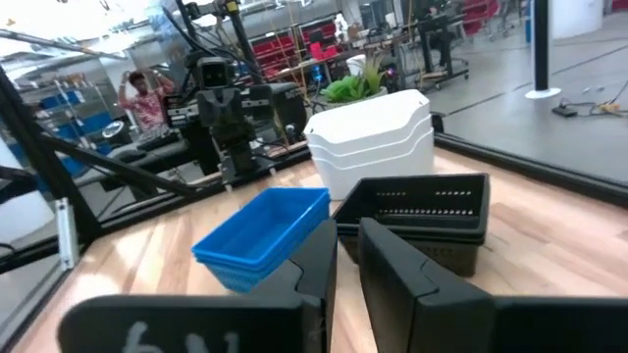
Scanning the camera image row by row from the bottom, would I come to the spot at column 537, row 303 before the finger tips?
Yes.
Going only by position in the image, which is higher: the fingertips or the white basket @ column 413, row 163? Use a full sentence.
In the image, the white basket @ column 413, row 163 appears higher than the fingertips.
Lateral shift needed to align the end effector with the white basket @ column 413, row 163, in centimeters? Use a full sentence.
The lateral move that lines the hand up with the white basket @ column 413, row 163 is 13.3 cm to the right.
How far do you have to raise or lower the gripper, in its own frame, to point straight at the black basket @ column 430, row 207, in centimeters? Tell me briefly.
Go 11.5 cm down.
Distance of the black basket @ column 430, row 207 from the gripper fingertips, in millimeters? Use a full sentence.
From the fingertips, the distance to the black basket @ column 430, row 207 comes to 306 mm.
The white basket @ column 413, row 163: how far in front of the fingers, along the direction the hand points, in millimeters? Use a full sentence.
The remaining forward travel before the fingers are even with the white basket @ column 413, row 163 is 389 mm.
